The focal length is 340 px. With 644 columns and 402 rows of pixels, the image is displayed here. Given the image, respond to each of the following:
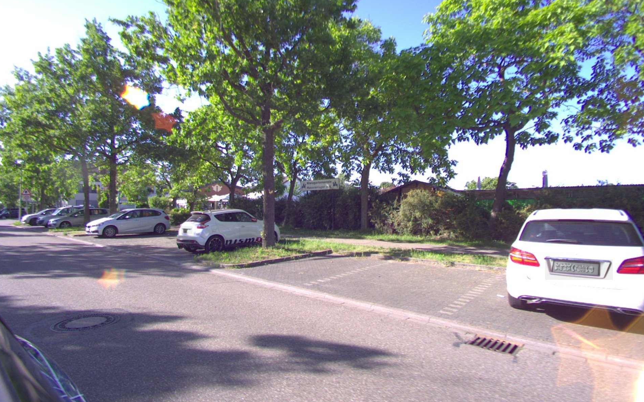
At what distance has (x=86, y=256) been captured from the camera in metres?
11.4

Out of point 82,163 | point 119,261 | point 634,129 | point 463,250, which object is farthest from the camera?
point 82,163

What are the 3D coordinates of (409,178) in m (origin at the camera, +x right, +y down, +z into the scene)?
(5.65, -1.43, 21.93)

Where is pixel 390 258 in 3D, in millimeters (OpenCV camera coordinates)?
(2098, 1685, 10337)

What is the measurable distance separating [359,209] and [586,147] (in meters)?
10.7

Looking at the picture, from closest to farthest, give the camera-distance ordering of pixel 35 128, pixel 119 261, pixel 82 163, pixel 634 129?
1. pixel 119 261
2. pixel 634 129
3. pixel 35 128
4. pixel 82 163

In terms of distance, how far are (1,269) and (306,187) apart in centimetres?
1433

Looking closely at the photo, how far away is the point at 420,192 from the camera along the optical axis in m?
18.3

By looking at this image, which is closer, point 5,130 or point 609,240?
point 609,240

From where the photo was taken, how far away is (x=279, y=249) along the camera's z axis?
11.2m

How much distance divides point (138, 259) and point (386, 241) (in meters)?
9.62

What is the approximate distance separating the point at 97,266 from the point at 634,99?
15975mm

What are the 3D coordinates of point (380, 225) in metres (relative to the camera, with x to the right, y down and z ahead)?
(3.00, 1.22, 17.26)

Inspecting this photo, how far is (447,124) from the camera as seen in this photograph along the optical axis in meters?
11.8

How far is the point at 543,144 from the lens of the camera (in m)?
17.5

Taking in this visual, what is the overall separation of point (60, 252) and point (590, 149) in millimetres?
22120

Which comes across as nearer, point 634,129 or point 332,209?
point 634,129

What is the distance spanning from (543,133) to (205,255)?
1711 centimetres

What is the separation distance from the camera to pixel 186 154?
67.8 ft

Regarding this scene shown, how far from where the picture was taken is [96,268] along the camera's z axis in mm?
8837

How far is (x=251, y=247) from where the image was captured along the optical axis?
11.4m

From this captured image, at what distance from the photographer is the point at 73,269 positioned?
8.72 meters

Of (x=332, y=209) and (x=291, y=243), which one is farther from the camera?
(x=332, y=209)
